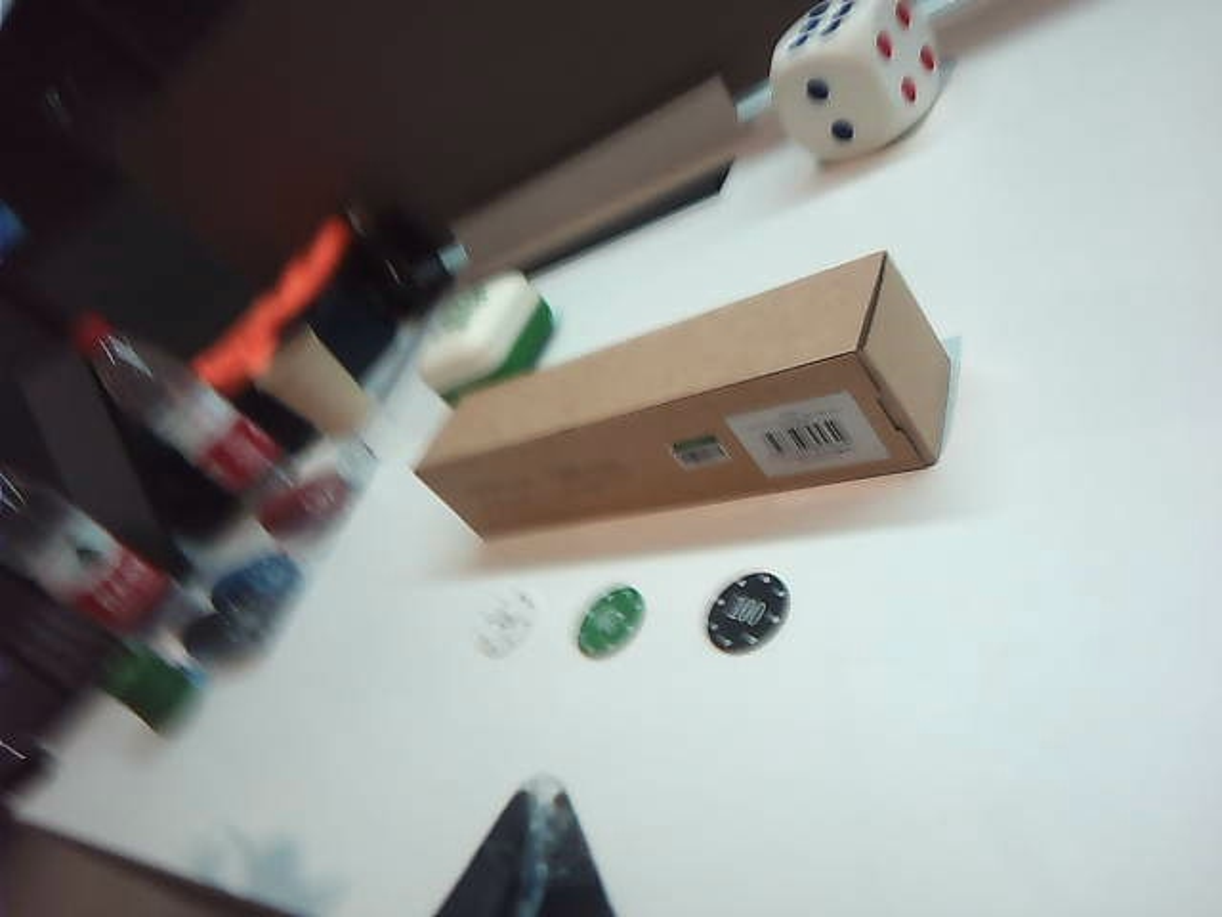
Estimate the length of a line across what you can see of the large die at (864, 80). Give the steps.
Real size ≈ 10.8 cm
Endpoints: (772, 80), (940, 80)
Size in pixels = 940 - 772 = 168 px
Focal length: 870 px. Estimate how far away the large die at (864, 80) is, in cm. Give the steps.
Distance = focal length × real size / size in pixels = 870 × 10.8 / 168 = 55.9 cm
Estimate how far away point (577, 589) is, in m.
0.446
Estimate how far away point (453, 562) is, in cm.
54.7
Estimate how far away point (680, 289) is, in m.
0.618
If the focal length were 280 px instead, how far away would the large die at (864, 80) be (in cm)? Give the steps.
Distance = focal length × real size / size in pixels = 280 × 10.8 / 168 = 18.0 cm
